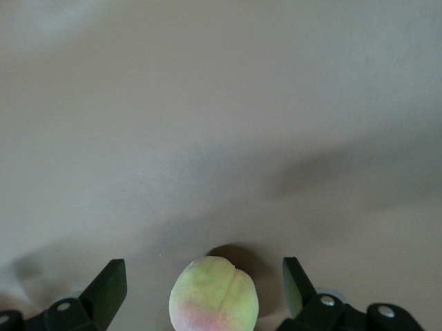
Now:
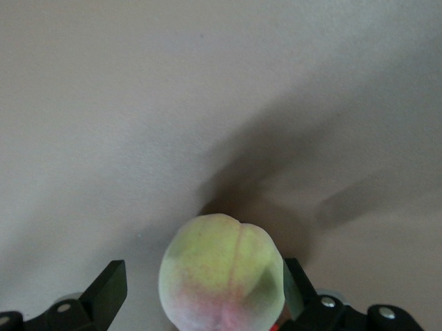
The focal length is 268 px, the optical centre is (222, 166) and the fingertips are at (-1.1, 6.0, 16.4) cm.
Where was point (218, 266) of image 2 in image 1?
[215, 296]
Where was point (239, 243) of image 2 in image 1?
[231, 284]
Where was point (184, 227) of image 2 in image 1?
[198, 262]
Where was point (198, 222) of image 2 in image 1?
[208, 261]
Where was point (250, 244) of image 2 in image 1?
[238, 286]
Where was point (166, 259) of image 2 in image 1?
[181, 281]
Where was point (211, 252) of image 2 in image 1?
[212, 285]
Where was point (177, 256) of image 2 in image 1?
[189, 281]
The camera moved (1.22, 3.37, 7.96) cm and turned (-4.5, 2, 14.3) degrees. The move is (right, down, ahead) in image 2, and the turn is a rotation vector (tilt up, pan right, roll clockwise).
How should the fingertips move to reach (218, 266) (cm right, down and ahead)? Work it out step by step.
Same point in image 1: (215, 296)
Lens distortion: small
Corrected for the turn = (215, 296) rotated by (4.5, -2, -14.3) degrees = (235, 270)
Parallax in x = 235 − 218 = 17 px
Pixels from centre = 235 − 222 = 13 px
Depth = (focal length × move right − pixels from centre × move ahead) / parallax = (268 × 1.22 − 13 × 7.96) / 17 = (326.96 − 103.48) / 17 = 223.48 / 17 = 13.1 cm
Right of the camera = (x − centre x) × depth / focal length = (218 − 222) × 13.1 / 268 = -0.2 cm
Down from the camera = (y − centre y) × depth / focal length = (266 − 166) × 13.1 / 268 = 4.9 cm
Offset = (right, down, depth) − fingertips = (-0.2, 4.9, 13.1) − (-1.1, 6.0, 16.4) = (0.9, -1.1, -3.3) cm
Between the fingers? maybe
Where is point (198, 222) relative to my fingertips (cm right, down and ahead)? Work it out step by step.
Same point in image 1: (208, 261)
Lens distortion: small
Corrected for the turn = (208, 261) rotated by (4.5, -2, -14.3) degrees = (220, 240)
Parallax in x = 220 − 198 = 22 px
Pixels from centre = 220 − 222 = -2 px
Depth = (focal length × move right − pixels from centre × move ahead) / parallax = (268 × 1.22 − (-2) × 7.96) / 22 = (326.96 − (-15.92)) / 22 = 342.88 / 22 = 15.6 cm
Right of the camera = (x − centre x) × depth / focal length = (198 − 222) × 15.6 / 268 = -1.4 cm
Down from the camera = (y − centre y) × depth / focal length = (222 − 166) × 15.6 / 268 = 3.3 cm
Offset = (right, down, depth) − fingertips = (-1.4, 3.3, 15.6) − (-1.1, 6.0, 16.4) = (-0.3, -2.7, -0.8) cm
Between the fingers? no
